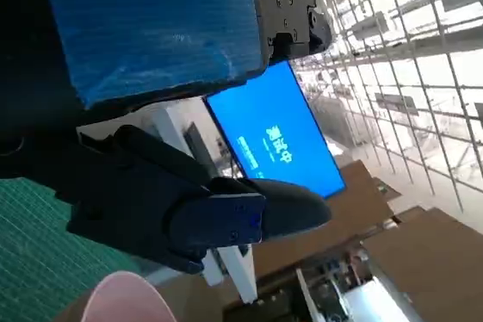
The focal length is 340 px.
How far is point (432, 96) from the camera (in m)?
3.905
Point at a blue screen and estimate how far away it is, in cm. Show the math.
Location: (274, 141)
Edge pixels: (238, 161), (316, 123)
Size in the image = √((316 − 238)² + (161 − 123)²) = 87 px
True size ≈ 34.1 cm
Distance from the camera = focal length × true size ÷ size in the image = 340 × 34.1 ÷ 87 = 133.3 cm
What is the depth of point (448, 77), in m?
3.502
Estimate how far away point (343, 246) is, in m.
3.782
